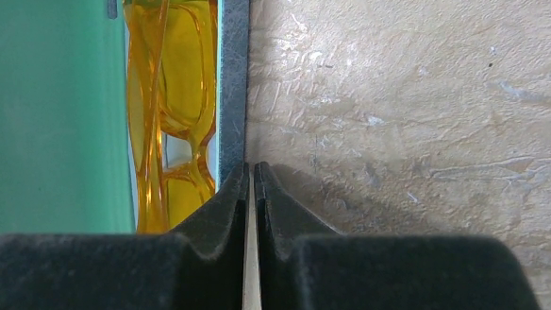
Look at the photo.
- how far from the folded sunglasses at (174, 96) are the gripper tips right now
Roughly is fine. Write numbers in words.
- Four centimetres
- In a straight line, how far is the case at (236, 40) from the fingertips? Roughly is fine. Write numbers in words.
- Five centimetres
